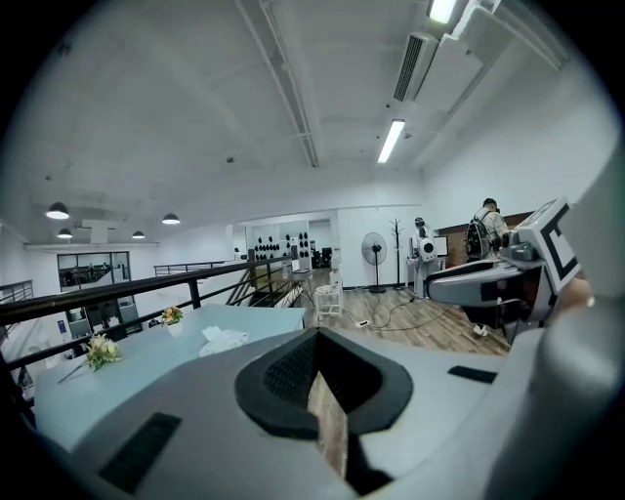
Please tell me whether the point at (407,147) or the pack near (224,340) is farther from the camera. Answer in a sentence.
Of the point at (407,147) and the pack near (224,340), the one farther from the camera is the point at (407,147).
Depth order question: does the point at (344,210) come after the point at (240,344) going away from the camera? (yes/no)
Yes
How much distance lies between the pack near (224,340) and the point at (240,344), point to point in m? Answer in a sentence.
Between the pack near (224,340) and the point at (240,344), the distance is 0.06m.
